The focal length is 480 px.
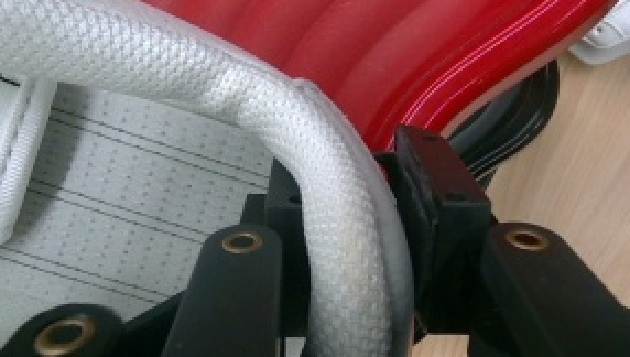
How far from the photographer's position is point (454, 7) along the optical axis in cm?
15.7

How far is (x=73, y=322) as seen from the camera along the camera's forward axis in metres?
0.064

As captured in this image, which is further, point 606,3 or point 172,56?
point 606,3

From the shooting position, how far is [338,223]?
0.270 ft

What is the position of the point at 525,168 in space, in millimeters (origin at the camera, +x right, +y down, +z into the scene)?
(189, -9, 424)

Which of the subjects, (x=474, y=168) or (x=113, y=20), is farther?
(x=474, y=168)

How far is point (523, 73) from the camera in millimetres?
150

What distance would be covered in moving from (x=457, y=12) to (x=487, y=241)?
0.105 metres

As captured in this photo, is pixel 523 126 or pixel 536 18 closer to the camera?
pixel 536 18

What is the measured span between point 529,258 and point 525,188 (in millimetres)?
384

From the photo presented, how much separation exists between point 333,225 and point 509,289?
1.17 inches

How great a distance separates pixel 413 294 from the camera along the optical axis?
87mm

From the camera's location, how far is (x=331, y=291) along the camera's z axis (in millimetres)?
78

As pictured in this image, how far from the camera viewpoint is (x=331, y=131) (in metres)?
0.094

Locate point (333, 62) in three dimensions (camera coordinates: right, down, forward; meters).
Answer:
(0.007, -0.041, 0.168)

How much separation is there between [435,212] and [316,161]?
2.4cm

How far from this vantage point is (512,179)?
0.427 metres

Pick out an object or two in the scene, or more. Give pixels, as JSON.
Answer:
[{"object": "white mesh-lined sneaker", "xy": [331, 241]}]
